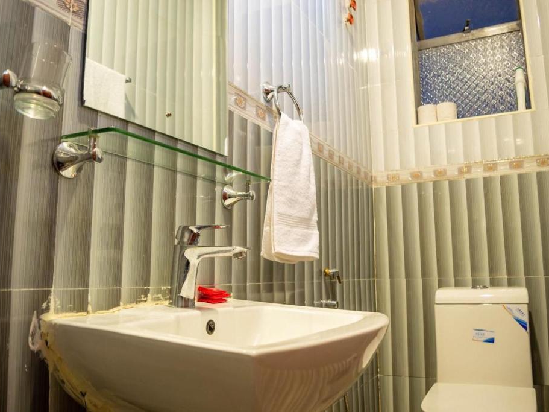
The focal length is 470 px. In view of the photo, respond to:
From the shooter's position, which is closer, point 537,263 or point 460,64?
point 537,263

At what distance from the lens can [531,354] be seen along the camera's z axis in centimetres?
229

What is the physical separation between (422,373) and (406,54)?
1.80 metres

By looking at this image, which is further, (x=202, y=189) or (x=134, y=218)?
(x=202, y=189)

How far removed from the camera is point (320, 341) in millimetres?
658

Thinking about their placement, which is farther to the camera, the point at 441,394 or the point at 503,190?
the point at 503,190

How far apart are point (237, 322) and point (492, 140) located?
6.54ft

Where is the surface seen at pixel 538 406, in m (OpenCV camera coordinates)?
(1.26, 0.96, 2.25)

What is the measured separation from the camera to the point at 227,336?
3.53 feet

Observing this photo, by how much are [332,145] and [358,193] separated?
390 millimetres

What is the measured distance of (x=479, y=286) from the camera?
2.32m

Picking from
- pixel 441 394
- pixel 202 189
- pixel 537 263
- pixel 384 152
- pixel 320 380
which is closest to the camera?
pixel 320 380

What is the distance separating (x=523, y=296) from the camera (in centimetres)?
210

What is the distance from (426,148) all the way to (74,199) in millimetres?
2162

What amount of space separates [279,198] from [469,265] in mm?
1474

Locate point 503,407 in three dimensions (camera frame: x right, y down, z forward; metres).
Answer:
(0.85, 0.75, 1.74)

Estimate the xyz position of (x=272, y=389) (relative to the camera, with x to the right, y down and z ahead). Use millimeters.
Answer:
(-3, 230, 592)

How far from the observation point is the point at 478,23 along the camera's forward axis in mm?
2780

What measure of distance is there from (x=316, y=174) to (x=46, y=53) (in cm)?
133

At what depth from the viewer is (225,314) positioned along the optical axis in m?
1.08

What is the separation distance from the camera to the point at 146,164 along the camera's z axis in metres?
1.12

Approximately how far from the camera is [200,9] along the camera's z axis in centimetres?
137

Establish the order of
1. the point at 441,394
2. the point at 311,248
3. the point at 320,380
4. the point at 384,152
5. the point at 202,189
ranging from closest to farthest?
1. the point at 320,380
2. the point at 202,189
3. the point at 311,248
4. the point at 441,394
5. the point at 384,152
